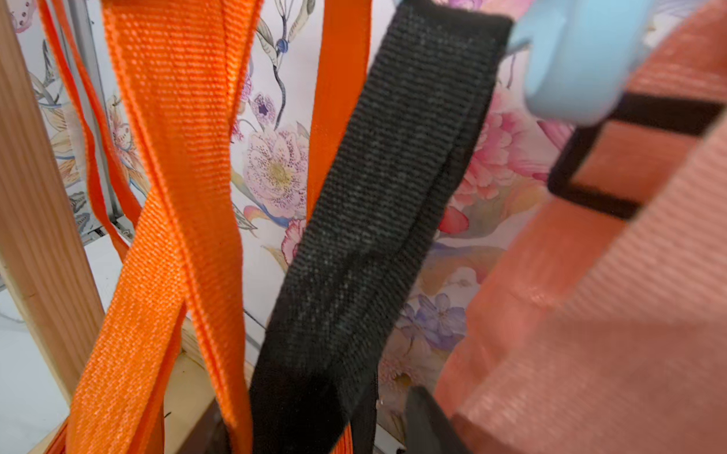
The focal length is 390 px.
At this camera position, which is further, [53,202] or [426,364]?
[426,364]

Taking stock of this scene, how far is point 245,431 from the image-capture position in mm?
86

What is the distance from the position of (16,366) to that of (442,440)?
558 mm

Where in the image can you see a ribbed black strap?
[409, 147]

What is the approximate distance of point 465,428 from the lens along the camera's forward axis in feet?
0.285

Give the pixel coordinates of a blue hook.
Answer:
[577, 40]

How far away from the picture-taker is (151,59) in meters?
0.068

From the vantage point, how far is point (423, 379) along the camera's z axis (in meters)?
0.450

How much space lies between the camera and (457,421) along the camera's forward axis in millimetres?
88

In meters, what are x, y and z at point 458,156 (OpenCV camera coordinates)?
(0.019, -0.014, 0.082)

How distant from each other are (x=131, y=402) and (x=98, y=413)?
17 millimetres

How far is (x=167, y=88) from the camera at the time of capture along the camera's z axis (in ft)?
0.232

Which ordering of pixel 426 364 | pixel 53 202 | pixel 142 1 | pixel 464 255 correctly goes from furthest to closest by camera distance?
pixel 426 364 → pixel 464 255 → pixel 53 202 → pixel 142 1

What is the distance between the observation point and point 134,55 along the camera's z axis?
6.5 centimetres

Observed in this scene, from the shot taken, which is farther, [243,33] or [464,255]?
[464,255]

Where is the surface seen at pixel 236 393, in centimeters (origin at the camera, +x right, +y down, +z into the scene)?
(-2.8, 3.3, 8.4)

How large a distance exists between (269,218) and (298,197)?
0.061 meters

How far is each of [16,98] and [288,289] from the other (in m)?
0.189

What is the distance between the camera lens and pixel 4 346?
438 mm
